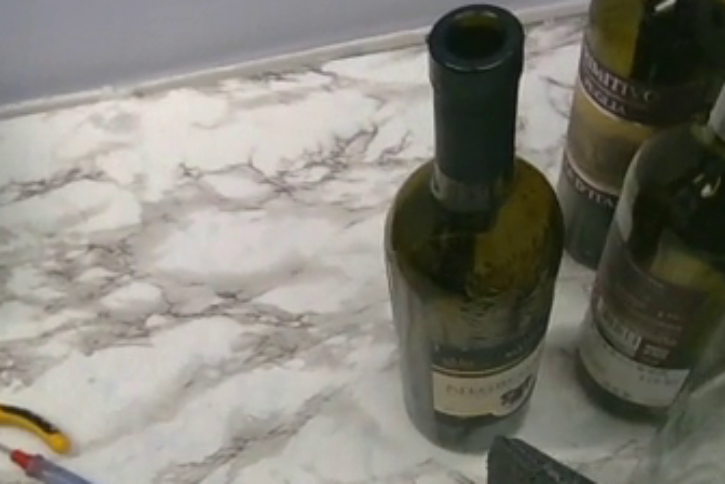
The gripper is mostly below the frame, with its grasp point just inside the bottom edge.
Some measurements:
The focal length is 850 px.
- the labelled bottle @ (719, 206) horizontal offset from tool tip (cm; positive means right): +17.9
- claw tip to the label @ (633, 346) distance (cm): 32.2
